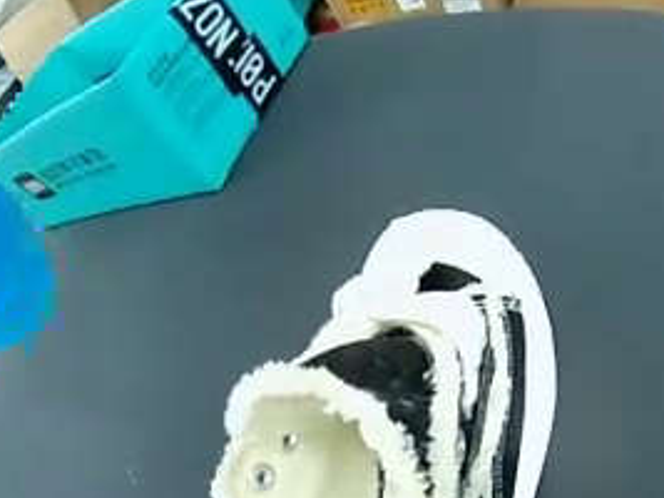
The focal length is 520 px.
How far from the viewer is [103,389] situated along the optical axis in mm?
390

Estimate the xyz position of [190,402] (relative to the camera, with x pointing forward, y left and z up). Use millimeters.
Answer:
(334, 98, -98)

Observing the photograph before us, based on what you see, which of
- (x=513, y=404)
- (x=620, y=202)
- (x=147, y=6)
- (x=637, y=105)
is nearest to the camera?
(x=513, y=404)

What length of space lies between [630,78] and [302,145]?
0.857ft

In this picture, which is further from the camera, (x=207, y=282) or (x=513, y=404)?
(x=207, y=282)

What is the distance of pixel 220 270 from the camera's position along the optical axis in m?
0.392

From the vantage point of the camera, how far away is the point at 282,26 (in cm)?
50.3

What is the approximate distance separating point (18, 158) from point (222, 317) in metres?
0.317

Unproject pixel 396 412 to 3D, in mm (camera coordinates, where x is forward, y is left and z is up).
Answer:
(144, -18, -47)

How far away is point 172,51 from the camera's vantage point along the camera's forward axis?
1.270ft

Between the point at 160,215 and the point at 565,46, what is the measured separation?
0.380 m

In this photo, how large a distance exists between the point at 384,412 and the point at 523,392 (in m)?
0.096

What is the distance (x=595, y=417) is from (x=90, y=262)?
18.97 inches

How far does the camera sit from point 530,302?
0.229 m

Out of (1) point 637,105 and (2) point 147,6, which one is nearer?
(1) point 637,105

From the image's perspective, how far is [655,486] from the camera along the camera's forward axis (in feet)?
0.596

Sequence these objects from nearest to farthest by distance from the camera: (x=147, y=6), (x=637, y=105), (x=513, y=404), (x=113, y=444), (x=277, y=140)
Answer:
(x=513, y=404) → (x=637, y=105) → (x=113, y=444) → (x=277, y=140) → (x=147, y=6)

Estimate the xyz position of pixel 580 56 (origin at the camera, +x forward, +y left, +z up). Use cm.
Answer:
(36.6, -18.3, 16.6)

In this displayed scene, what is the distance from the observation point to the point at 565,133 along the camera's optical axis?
0.323 m

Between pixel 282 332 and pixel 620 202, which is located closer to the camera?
pixel 620 202

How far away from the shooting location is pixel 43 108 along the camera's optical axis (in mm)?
611

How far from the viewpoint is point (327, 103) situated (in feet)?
1.504

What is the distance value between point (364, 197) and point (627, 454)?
23.6 cm
